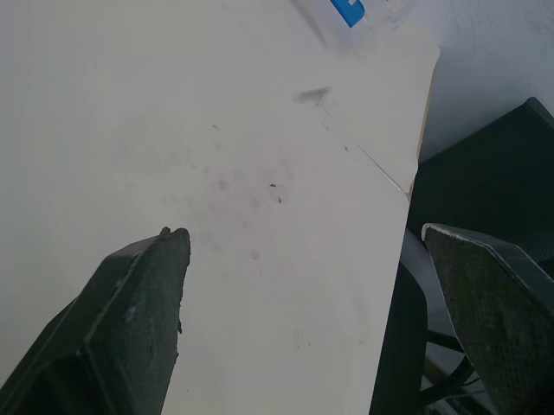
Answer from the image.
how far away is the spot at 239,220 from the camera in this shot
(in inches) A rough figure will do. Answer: 8 in
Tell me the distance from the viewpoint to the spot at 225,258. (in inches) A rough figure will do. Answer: 7 in
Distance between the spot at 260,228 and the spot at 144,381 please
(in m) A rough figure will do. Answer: 0.15 m
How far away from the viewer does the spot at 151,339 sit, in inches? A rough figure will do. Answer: 3 in
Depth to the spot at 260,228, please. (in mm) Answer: 213 mm
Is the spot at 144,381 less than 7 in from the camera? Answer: yep
